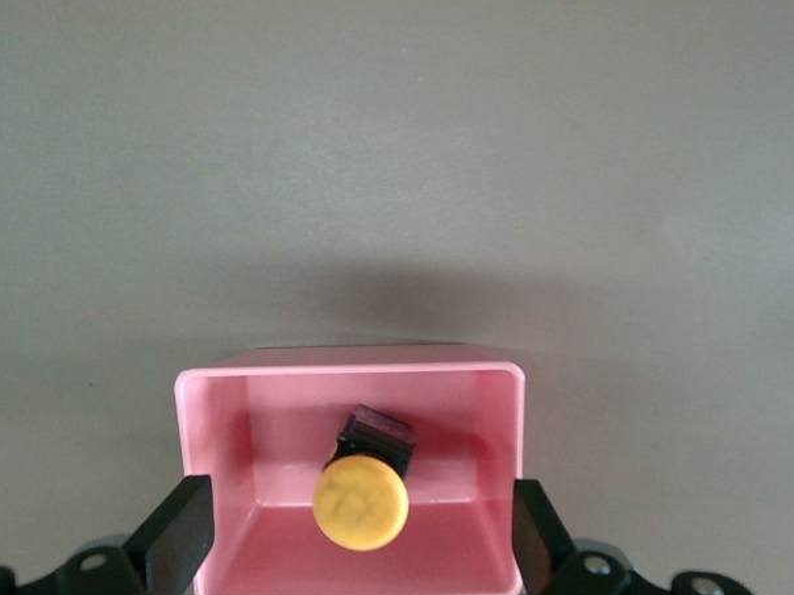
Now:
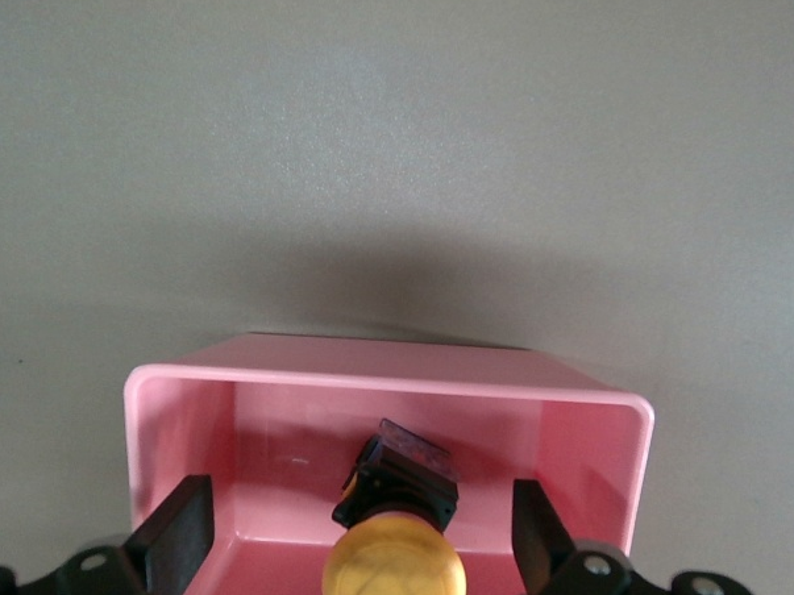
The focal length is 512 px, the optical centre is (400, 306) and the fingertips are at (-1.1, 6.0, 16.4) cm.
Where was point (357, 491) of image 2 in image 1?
[338, 452]
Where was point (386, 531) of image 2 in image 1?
[350, 464]
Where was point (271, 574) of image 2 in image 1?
[285, 528]
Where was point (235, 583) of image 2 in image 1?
[256, 540]
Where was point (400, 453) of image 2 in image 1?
[370, 425]
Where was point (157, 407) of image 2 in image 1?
[197, 399]
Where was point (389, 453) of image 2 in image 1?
[360, 425]
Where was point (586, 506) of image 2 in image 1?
[498, 452]
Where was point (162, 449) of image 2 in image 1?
[202, 433]
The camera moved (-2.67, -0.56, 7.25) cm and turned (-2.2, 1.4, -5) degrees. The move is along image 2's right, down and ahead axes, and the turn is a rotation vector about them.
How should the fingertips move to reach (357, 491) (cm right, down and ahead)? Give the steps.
Match in image 1: (338, 452)
Lens distortion: small
With the camera's turn undone = (338, 452) rotated by (2.2, -1.4, 5) degrees = (314, 425)
Parallax in y = 425 - 491 = -66 px
Pixels from centre = 425 - 306 = 119 px
Depth = (focal length * move down - pixels from centre * move ahead) / parallax = (512 * (-0.56) - 119 * 7.25) / (-66) = (-286.72 - 862.75) / (-66) = -1149.47 / (-66) = 17.4 cm
Right of the camera = (x - centre x) * depth / focal length = (357 - 400) * 17.4 / 512 = -1.5 cm
Down from the camera = (y - centre y) * depth / focal length = (491 - 306) * 17.4 / 512 = 6.3 cm
Offset = (right, down, depth) - fingertips = (-1.5, 6.3, 17.4) - (-1.1, 6.0, 16.4) = (-0.4, 0.3, 1.0) cm
Would the fingertips close on that exact spot? maybe
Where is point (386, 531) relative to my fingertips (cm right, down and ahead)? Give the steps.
Match in image 1: (350, 464)
Lens distortion: small
With the camera's turn undone = (350, 464) rotated by (2.2, -1.4, 5) degrees = (325, 438)
Parallax in y = 438 - 531 = -93 px
Pixels from centre = 438 - 306 = 132 px
Depth = (focal length * move down - pixels from centre * move ahead) / parallax = (512 * (-0.56) - 132 * 7.25) / (-93) = (-286.72 - 957) / (-93) = -1243.72 / (-93) = 13.4 cm
Right of the camera = (x - centre x) * depth / focal length = (386 - 400) * 13.4 / 512 = -0.4 cm
Down from the camera = (y - centre y) * depth / focal length = (531 - 306) * 13.4 / 512 = 5.9 cm
Offset = (right, down, depth) - fingertips = (-0.4, 5.9, 13.4) - (-1.1, 6.0, 16.4) = (0.7, -0.1, -3.0) cm
Would the fingertips close on that exact spot? maybe
